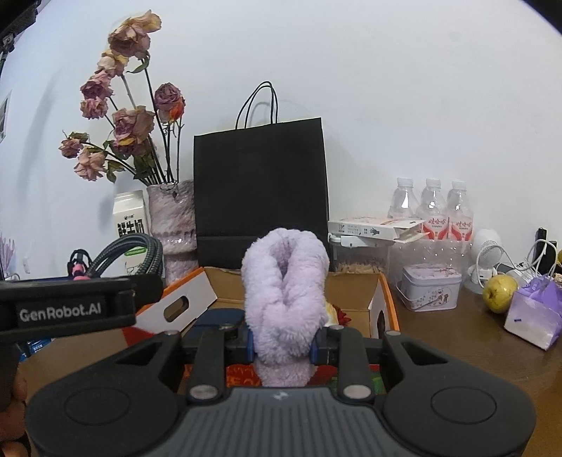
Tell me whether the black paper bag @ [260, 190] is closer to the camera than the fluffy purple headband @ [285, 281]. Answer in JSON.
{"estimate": false}
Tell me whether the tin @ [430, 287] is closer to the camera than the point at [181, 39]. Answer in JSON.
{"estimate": true}
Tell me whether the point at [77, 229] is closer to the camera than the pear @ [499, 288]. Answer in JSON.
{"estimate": false}
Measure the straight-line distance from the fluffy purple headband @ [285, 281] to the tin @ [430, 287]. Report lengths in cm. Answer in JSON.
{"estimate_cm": 37.1}
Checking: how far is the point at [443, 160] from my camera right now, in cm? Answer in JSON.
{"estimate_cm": 45.1}
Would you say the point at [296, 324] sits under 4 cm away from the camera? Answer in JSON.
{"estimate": false}
